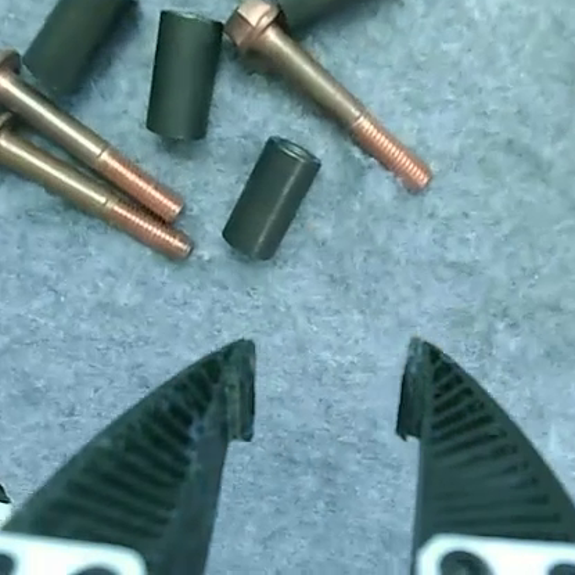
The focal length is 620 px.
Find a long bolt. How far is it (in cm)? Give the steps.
Pixel: (252, 28)
Edges: (238, 8), (409, 189)
Span in pixels = √((409 - 238)² + (189 - 8)²) = 249 px
True span ≈ 7.2 cm
Distance = focal length · true span / span in pixels = 620 · 7.2 / 249 = 17.9 cm
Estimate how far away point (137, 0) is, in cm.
18.4
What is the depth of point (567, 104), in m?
0.18
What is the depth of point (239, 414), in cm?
11.5
